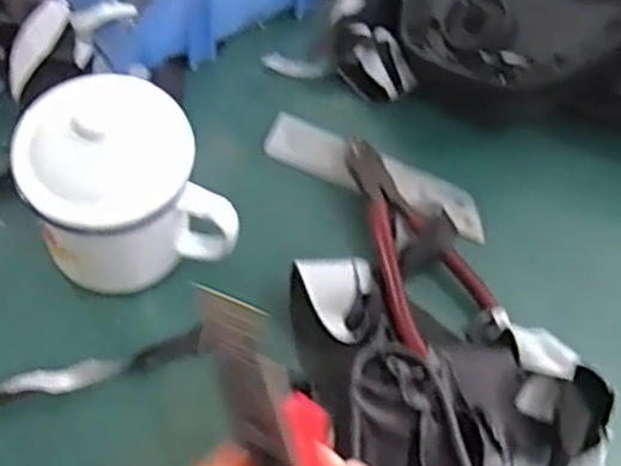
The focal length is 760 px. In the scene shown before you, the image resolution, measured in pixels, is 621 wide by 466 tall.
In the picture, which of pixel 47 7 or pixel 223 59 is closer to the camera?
pixel 47 7

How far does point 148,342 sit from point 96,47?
0.622 ft

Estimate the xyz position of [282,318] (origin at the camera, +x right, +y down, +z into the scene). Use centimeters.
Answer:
(-1.6, 4.5, 42.0)

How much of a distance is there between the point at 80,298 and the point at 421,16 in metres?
0.277

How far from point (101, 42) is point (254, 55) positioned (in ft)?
0.342

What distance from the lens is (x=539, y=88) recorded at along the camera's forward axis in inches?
17.13

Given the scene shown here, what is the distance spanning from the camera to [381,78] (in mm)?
486

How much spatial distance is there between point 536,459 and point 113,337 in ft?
0.715

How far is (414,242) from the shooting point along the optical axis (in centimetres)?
43.3

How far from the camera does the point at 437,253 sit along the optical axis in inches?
17.04

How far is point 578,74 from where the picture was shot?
1.406 ft

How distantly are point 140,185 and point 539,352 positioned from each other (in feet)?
0.715

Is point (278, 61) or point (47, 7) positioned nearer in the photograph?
point (47, 7)

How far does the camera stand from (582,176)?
19.76 inches

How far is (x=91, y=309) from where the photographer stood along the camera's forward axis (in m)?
0.404

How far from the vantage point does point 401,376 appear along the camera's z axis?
0.359 m

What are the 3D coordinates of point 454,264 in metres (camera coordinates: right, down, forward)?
(0.078, 0.015, 0.432)

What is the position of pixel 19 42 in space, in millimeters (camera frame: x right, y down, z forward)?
(-177, -116, 441)

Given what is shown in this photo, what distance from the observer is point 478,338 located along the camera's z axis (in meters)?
0.405

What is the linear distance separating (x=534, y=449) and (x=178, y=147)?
22.8 cm
